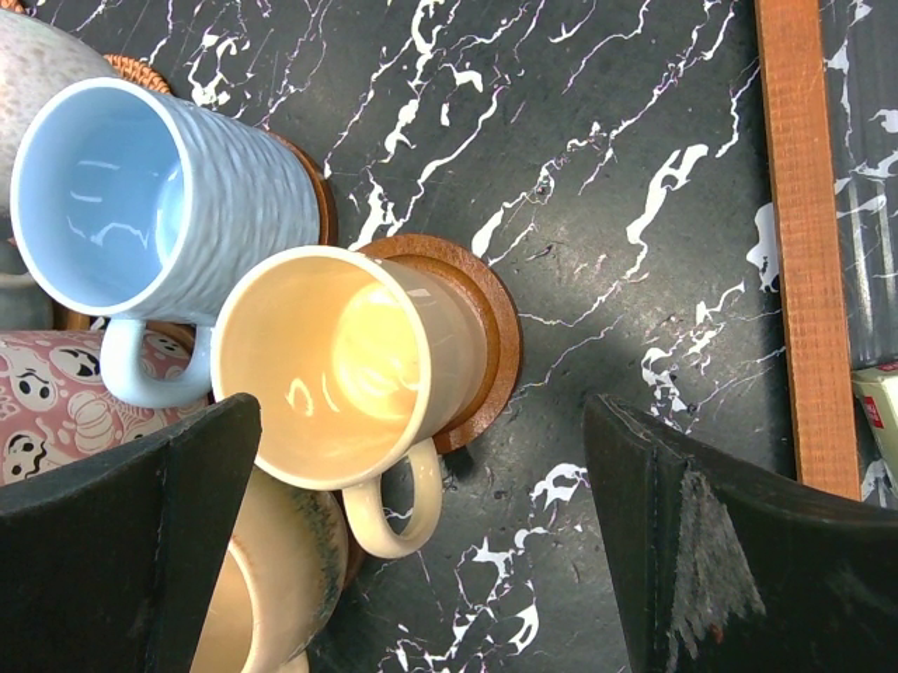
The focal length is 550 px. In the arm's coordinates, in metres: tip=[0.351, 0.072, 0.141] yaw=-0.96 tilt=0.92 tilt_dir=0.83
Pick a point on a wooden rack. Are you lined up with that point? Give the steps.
Wooden rack: at (801, 239)
Going straight down, the gripper lands at: (454, 392)
Gap right in the picture ≈ 0.125 m
Gap up in the picture ≈ 0.058 m
Picture right, in the arm's axes = (cos(yaw), sin(yaw)) = (cos(-0.96), sin(-0.96)) = (0.574, -0.819)
Picture up, in the arm's axes = (-sin(yaw), cos(yaw)) = (0.819, 0.574)
Move = gap right × picture right + gap up × picture up = 0.125 × (0.574, -0.819) + 0.058 × (0.819, 0.574) = (0.119, -0.069) m
Target = tip + move = (0.351, 0.072) + (0.119, -0.069) = (0.470, 0.003) m
Length of the move = √(0.119² + (-0.069)²) = 0.138 m
Lined up (within 0.02 m)? 0.138 ≥ 0.02, so no
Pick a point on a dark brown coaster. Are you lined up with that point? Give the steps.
Dark brown coaster: at (493, 334)
Going straight down, the gripper lands at: (454, 392)
Gap right in the picture ≈ -0.001 m
Gap up in the picture ≈ 0.021 m
Picture right, in the arm's axes = (cos(yaw), sin(yaw)) = (cos(-0.96), sin(-0.96)) = (0.574, -0.819)
Picture up, in the arm's axes = (-sin(yaw), cos(yaw)) = (0.819, 0.574)
Move = gap right × picture right + gap up × picture up = -0.001 × (0.574, -0.819) + 0.021 × (0.819, 0.574) = (0.017, 0.013) m
Target = tip + move = (0.351, 0.072) + (0.017, 0.013) = (0.368, 0.085) m
Length of the move = √(0.017² + 0.013²) = 0.021 m
Lined up (within 0.02 m)? 0.021 ≥ 0.02, so no
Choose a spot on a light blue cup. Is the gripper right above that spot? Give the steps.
Light blue cup: at (142, 195)
Going straight down, the gripper lands at: (454, 392)
Gap right in the picture ≈ -0.164 m
Gap up in the picture ≈ 0.088 m
Picture right, in the arm's axes = (cos(yaw), sin(yaw)) = (cos(-0.96), sin(-0.96)) = (0.574, -0.819)
Picture up, in the arm's axes = (-sin(yaw), cos(yaw)) = (0.819, 0.574)
Move = gap right × picture right + gap up × picture up = -0.164 × (0.574, -0.819) + 0.088 × (0.819, 0.574) = (-0.022, 0.185) m
Target = tip + move = (0.351, 0.072) + (-0.022, 0.185) = (0.329, 0.257) m
Length of the move = √((-0.022)² + 0.185²) = 0.186 m
Lined up (within 0.02 m)? 0.186 ≥ 0.02, so no
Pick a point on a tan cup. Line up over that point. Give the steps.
Tan cup: at (275, 588)
Going straight down, the gripper lands at: (454, 392)
Gap right in the picture ≈ -0.071 m
Gap up in the picture ≈ -0.076 m
Picture right, in the arm's axes = (cos(yaw), sin(yaw)) = (cos(-0.96), sin(-0.96)) = (0.574, -0.819)
Picture up, in the arm's axes = (-sin(yaw), cos(yaw)) = (0.819, 0.574)
Move = gap right × picture right + gap up × picture up = -0.071 × (0.574, -0.819) + (-0.076) × (0.819, 0.574) = (-0.103, 0.015) m
Target = tip + move = (0.351, 0.072) + (-0.103, 0.015) = (0.248, 0.087) m
Length of the move = √((-0.103)² + 0.015²) = 0.104 m
Lined up already (within 0.02 m)? 0.104 ≥ 0.02, so no
